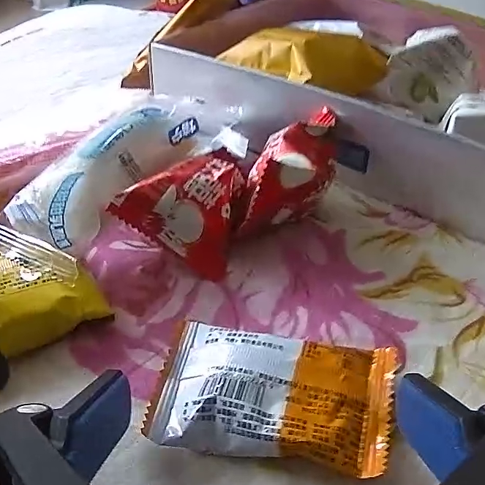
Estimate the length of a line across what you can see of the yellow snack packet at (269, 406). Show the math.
Actual size ≈ 3.4 cm
Opposite edges: (263, 456), (279, 336)
Size in pixels = √((279 − 263)² + (456 − 336)²) = 121 px
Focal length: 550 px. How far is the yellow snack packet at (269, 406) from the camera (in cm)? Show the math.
Distance from the camera = focal length × actual size / size in pixels = 550 × 3.4 / 121 = 15.5 cm
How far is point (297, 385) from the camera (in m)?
0.145
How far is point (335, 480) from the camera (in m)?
0.150
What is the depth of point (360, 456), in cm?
14.6
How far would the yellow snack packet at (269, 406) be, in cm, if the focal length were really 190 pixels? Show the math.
Distance from the camera = focal length × actual size / size in pixels = 190 × 3.4 / 121 = 5.3 cm
